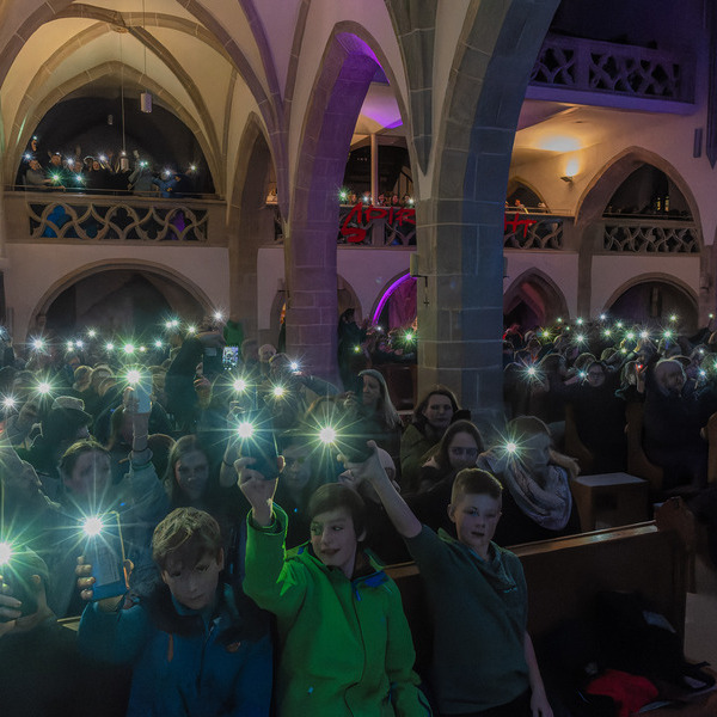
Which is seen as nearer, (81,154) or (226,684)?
(226,684)

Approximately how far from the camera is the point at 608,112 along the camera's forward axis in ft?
45.5

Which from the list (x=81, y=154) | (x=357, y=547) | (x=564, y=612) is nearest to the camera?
(x=357, y=547)

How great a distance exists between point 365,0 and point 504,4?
2408 millimetres

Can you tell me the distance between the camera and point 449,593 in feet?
7.80

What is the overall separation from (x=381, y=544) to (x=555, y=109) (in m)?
12.6

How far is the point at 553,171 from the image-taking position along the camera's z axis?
660 inches

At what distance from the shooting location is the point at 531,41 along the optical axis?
5160mm

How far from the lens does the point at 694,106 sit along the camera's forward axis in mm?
12062

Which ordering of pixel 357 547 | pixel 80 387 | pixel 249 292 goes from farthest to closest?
pixel 249 292
pixel 80 387
pixel 357 547

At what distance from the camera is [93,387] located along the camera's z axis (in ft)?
17.7

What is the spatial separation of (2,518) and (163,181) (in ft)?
40.4

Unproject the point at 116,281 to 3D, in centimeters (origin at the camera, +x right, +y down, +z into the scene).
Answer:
(-569, -181, 1631)

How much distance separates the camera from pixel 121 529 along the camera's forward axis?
2666 millimetres

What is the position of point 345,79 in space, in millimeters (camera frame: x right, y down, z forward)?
(-150, -3328, 8281)

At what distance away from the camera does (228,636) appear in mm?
2061

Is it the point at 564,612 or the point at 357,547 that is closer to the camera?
the point at 357,547

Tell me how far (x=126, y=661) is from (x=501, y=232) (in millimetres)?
4561

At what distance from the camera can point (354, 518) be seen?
7.34ft

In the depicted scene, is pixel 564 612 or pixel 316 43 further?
pixel 316 43

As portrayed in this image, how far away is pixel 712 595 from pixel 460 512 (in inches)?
98.7

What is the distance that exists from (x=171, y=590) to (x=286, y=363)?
4.28 m

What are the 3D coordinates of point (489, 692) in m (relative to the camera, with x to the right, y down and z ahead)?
(0.45, 1.15, 2.38)
